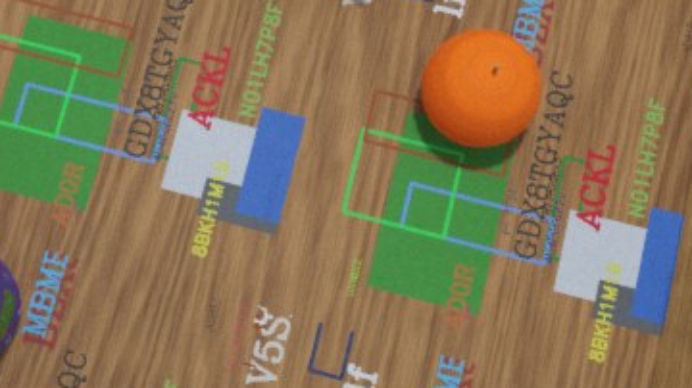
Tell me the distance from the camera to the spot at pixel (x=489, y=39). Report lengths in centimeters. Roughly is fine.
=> 68 centimeters
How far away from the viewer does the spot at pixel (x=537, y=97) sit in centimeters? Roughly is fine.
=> 69 centimeters
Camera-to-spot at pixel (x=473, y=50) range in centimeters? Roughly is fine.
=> 68 centimeters
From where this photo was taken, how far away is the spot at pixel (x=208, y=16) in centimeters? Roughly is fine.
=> 72 centimeters
